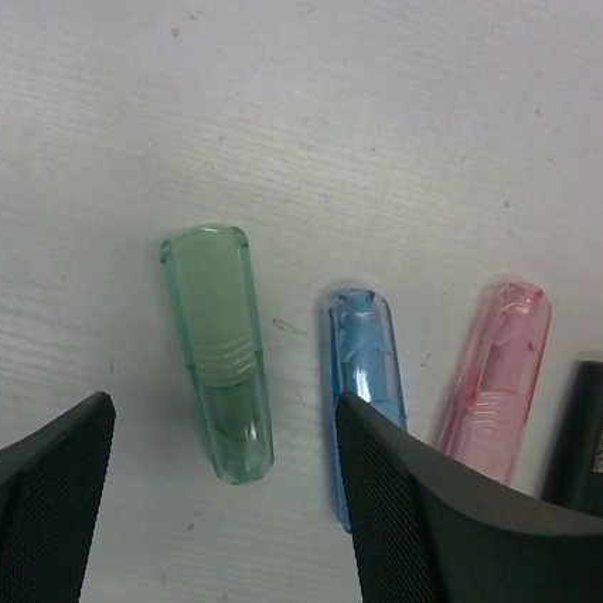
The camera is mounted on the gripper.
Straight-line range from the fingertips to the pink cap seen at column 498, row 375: 4 inches.
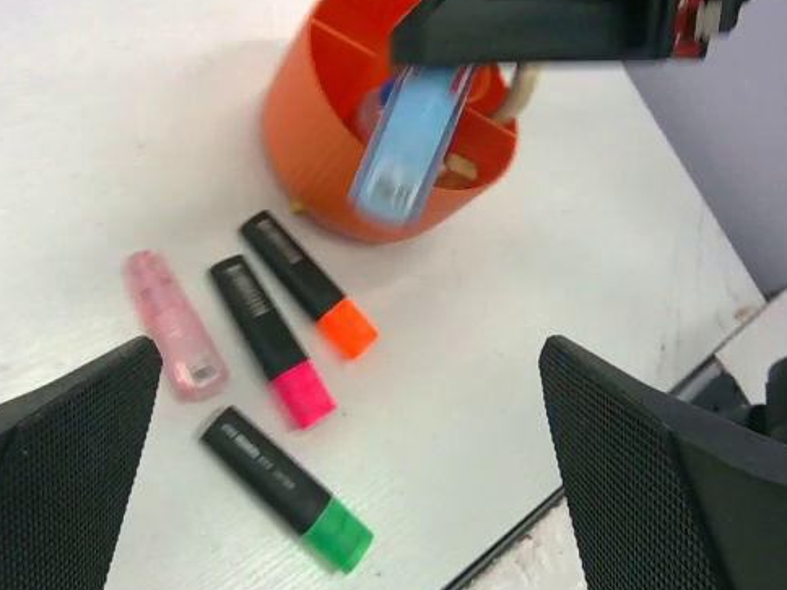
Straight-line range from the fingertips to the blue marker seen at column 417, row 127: 4 inches.
